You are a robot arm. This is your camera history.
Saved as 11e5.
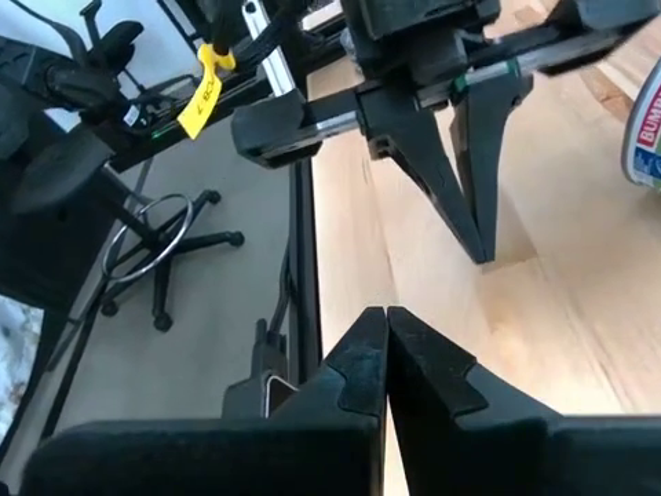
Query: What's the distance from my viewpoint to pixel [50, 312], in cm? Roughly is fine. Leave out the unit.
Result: 192
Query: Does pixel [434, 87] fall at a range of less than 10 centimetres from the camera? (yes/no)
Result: no
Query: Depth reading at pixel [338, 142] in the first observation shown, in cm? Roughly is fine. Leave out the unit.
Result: 40
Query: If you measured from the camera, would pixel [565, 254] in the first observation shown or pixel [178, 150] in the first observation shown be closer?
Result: pixel [565, 254] in the first observation shown
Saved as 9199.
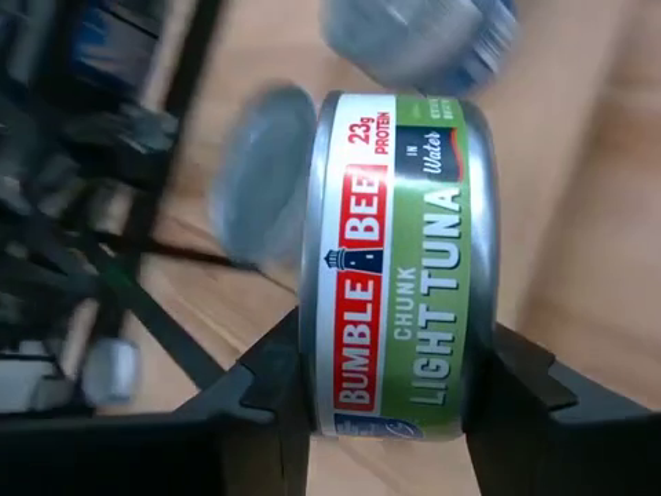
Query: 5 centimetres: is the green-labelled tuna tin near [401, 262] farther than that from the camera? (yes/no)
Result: yes
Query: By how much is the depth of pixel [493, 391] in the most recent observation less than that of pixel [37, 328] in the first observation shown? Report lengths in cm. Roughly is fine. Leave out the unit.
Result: 178
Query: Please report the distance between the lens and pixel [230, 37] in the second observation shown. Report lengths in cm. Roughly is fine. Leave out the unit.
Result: 57
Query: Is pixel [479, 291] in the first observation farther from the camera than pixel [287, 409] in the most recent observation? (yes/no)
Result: yes
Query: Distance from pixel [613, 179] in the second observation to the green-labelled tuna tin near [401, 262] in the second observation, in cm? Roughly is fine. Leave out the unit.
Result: 21
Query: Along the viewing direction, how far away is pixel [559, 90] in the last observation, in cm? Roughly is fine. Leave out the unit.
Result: 22
